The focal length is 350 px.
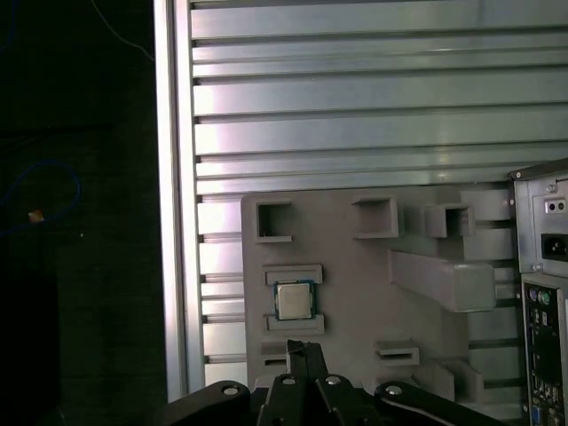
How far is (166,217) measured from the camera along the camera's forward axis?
350 millimetres

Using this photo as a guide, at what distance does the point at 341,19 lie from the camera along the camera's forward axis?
360 mm

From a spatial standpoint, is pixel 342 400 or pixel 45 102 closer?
pixel 342 400

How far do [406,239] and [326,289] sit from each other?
94mm

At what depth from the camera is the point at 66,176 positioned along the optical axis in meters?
1.203

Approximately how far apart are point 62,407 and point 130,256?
55.2cm

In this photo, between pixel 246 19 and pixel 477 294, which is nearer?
pixel 477 294

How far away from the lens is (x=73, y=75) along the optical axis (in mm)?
1216

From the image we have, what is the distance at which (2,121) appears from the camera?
1.203 metres

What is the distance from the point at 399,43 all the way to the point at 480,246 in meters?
0.224

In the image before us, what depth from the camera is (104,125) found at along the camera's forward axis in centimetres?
121.0

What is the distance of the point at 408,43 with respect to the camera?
360 millimetres

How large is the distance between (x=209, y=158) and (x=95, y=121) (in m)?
1.068

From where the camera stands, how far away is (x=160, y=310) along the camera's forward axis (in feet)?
3.897

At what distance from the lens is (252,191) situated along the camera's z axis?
1.160 feet

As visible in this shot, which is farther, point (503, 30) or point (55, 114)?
point (55, 114)

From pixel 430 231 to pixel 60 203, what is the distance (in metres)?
1.261

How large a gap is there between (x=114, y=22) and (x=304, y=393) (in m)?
1.482

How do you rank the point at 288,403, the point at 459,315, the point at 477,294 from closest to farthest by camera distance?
the point at 288,403 → the point at 477,294 → the point at 459,315

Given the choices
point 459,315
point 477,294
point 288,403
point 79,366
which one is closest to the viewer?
point 288,403

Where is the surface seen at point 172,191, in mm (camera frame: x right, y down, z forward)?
(-112, -26, 351)

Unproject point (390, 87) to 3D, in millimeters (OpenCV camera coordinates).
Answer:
(109, -133, 359)

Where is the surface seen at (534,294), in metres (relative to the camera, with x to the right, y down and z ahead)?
(0.236, 0.072, 0.327)
